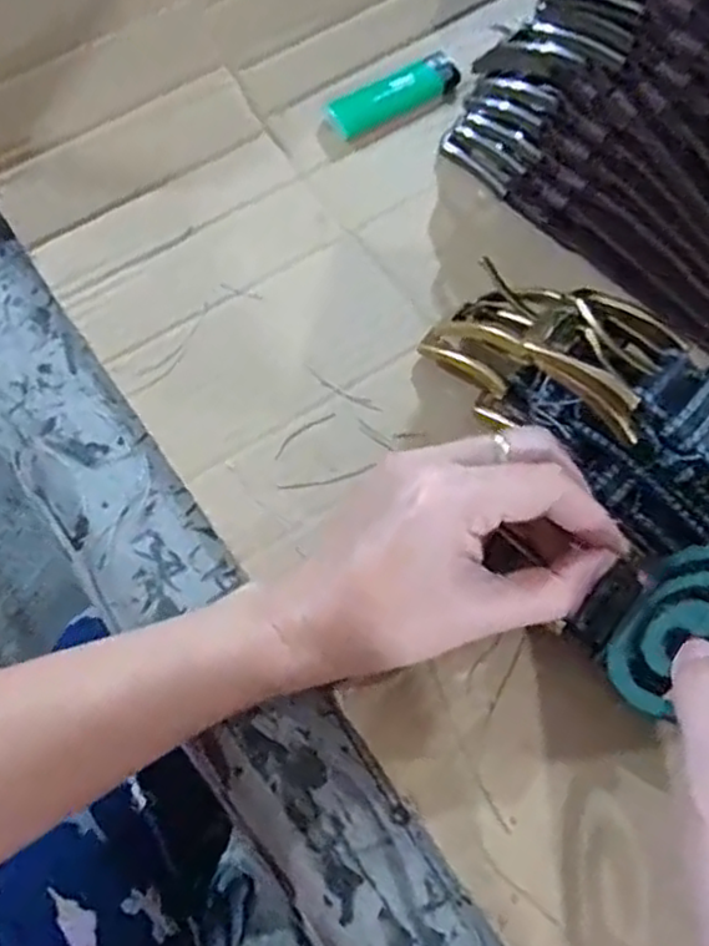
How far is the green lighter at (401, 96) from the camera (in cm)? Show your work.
Endpoints: (330, 127), (457, 67)
True size ≈ 7.9 cm
Size in pixels = √((457 − 330)² + (127 − 67)²) = 140 px
Focal length ≈ 820 px
Depth = focal length × true size ÷ size in pixels = 820 × 7.9 ÷ 140 = 46.3 cm
